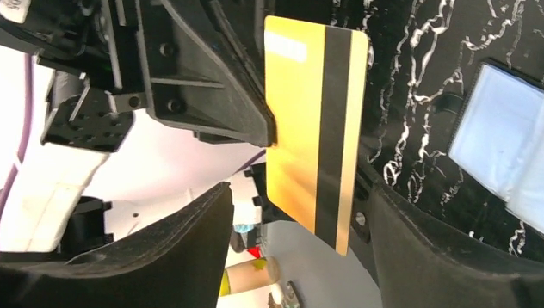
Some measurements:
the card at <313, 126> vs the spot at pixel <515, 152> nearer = the card at <313, 126>
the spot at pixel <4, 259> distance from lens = 40.1 cm
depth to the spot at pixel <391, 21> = 42.2 cm
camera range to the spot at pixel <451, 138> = 35.7 cm
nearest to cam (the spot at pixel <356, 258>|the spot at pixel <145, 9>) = the spot at pixel <145, 9>
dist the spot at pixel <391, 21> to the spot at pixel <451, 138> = 16.0 cm
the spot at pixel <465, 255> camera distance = 7.4 cm
